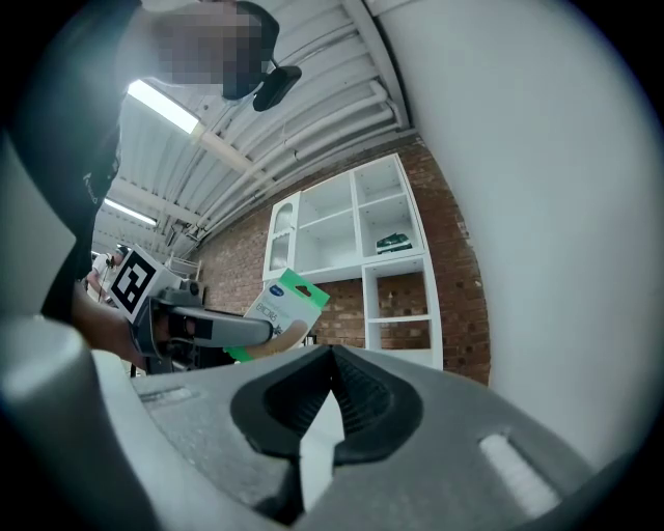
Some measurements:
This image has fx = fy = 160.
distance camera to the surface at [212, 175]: 1971 mm
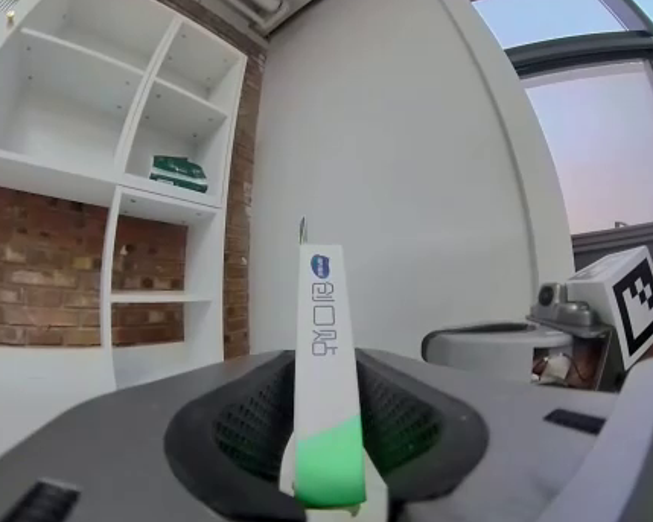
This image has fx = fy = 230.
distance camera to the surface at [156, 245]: 735 mm
